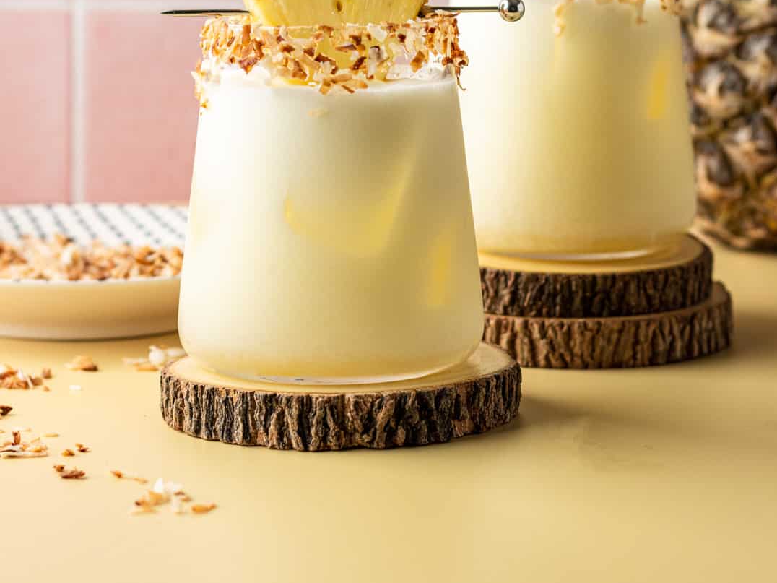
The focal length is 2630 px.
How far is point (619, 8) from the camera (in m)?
0.887
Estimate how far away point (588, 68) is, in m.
0.882
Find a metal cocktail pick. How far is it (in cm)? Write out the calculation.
Position in the image: (456, 10)
Edge pixels: (160, 13), (523, 7)
Size in pixels = sqrt((523 - 160)^2 + (13 - 7)^2) = 363 px
True size: about 11.4 cm
Distance from the camera = focal length * true size / size in pixels = 2630 * 11.4 / 363 = 82.6 cm
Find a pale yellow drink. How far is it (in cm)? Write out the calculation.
Position in the image: (330, 228)
Edge pixels: (263, 31), (336, 382)
Size in pixels = sqrt((336 - 263)^2 + (382 - 31)^2) = 359 px
True size: about 10.3 cm
Distance from the camera = focal length * true size / size in pixels = 2630 * 10.3 / 359 = 75.5 cm
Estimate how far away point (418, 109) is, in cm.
76.0
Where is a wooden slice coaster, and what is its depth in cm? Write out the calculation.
Position in the image: (344, 409)
Edge pixels: (162, 412), (518, 402)
Size in pixels = sqrt((518 - 162)^2 + (412 - 402)^2) = 356 px
True size: about 10.4 cm
Distance from the camera = focal length * true size / size in pixels = 2630 * 10.4 / 356 = 76.8 cm
